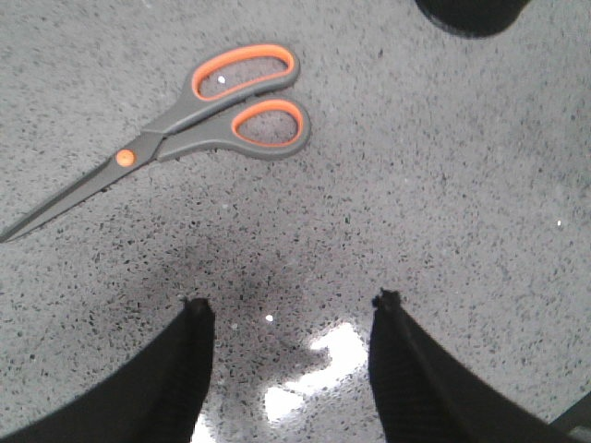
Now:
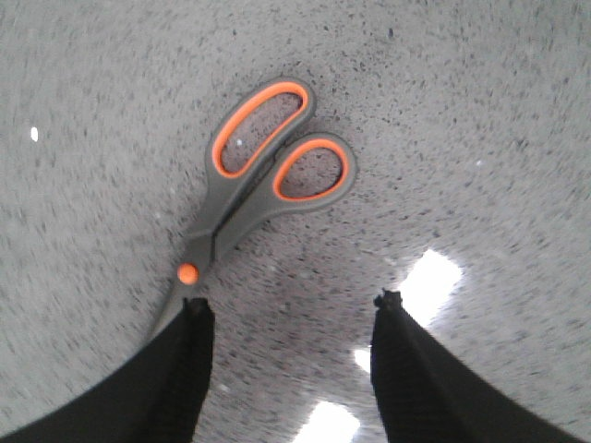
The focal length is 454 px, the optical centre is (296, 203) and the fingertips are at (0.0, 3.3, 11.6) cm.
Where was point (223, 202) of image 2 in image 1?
[184, 116]
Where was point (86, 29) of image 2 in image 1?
out of view
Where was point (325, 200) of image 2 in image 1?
[270, 152]
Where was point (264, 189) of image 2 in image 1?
[224, 120]
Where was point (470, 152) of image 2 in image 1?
[403, 169]
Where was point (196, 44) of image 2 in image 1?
out of view
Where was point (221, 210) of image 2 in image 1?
[178, 121]
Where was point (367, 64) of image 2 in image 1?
[352, 67]
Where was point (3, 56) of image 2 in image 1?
out of view
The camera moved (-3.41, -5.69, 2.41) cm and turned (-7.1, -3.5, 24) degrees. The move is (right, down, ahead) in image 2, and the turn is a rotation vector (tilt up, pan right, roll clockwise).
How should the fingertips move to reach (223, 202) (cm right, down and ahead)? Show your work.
Same point in image 1: (184, 116)
Lens distortion: small
Corrected for the turn = (184, 116) rotated by (7.1, 3.5, -24) degrees = (172, 108)
Disparity in y = 108 - 202 = -94 px
Pixels from centre = 108 - 203 = -95 px
Depth = (focal length · move down - pixels from centre · move ahead) / disparity = (454 · (-5.69) - (-95) · 2.41) / (-94) = (-2583.26 - (-228.95)) / (-94) = -2354.31 / (-94) = 25.0 cm
Right of the camera = (x - centre x) · depth / focal length = (223 - 296) · 25.0 / 454 = -4.0 cm
Down from the camera = (y - centre y) · depth / focal length = (202 - 203) · 25.0 / 454 = -0.1 cm
From the fingertips = (right, down, depth) - fingertips = (-4.0, -0.1, 25.0) - (0.0, 3.3, 11.6) = (-4.0, -3.4, 13.4) cm
Between the fingers? no
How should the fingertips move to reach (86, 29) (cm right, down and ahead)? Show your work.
Same point in image 1: out of view, so can't triangulate
Estimated depth ≈ 27.3 cm
Right of the camera ≈ -12.5 cm
Down from the camera ≈ -10.3 cm
From the fingertips = (right, down, depth) - fingertips = (-12.5, -10.3, 27.3) - (0.0, 3.3, 11.6) = (-12.5, -13.6, 15.7) cm
Between the fingers? no
